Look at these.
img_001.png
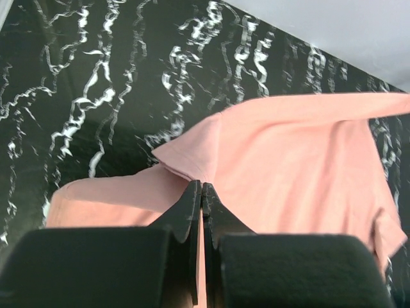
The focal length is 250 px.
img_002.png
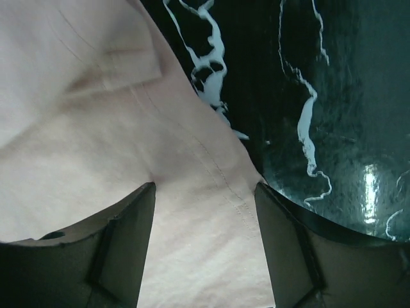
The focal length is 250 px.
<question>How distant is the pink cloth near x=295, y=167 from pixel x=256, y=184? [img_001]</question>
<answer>about 9.0 centimeters</answer>
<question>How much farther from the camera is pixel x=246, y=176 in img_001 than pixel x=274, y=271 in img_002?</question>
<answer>30.1 centimeters</answer>
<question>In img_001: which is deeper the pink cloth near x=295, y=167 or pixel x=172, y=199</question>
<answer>the pink cloth near x=295, y=167</answer>
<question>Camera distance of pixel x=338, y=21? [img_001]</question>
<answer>about 45.9 centimeters</answer>
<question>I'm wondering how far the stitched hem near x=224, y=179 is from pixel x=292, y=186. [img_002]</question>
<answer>about 4.1 centimeters</answer>
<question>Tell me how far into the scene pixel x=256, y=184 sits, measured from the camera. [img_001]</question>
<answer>about 41.9 centimeters</answer>
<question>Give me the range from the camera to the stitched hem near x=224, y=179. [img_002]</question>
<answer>about 14.8 centimeters</answer>
